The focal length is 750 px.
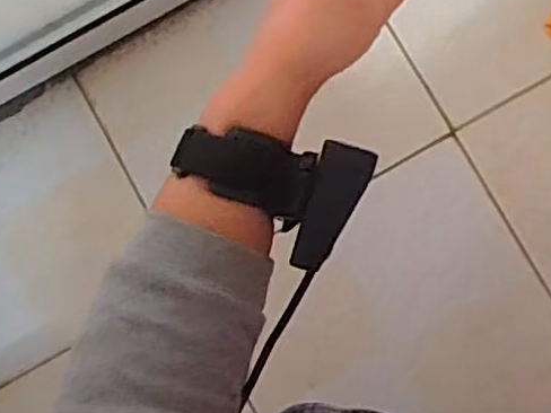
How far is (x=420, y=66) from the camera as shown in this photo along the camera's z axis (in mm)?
706

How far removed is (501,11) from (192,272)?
0.481 metres

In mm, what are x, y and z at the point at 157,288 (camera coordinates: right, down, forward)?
(-56, 39, 358)

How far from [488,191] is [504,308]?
111 mm

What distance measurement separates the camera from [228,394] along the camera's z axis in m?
0.381

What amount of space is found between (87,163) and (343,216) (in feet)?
1.375

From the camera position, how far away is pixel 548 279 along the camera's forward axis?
712 millimetres

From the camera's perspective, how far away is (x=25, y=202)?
0.749 meters

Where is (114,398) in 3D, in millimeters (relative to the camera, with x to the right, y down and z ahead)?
(-73, 87, 342)

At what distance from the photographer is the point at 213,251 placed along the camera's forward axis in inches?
14.36

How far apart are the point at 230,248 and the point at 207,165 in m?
0.043

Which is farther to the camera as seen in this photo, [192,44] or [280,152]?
[192,44]

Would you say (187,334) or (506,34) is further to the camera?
(506,34)

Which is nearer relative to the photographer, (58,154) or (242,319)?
(242,319)

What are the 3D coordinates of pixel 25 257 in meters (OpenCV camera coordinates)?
(-0.255, 0.052, 0.759)

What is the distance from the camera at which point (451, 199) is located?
71.0 cm

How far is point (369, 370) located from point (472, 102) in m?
0.269

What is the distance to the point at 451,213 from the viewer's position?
71.0 cm

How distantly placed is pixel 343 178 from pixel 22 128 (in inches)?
18.08

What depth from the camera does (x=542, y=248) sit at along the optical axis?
0.712 metres

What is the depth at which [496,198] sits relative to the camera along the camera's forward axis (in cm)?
71.3
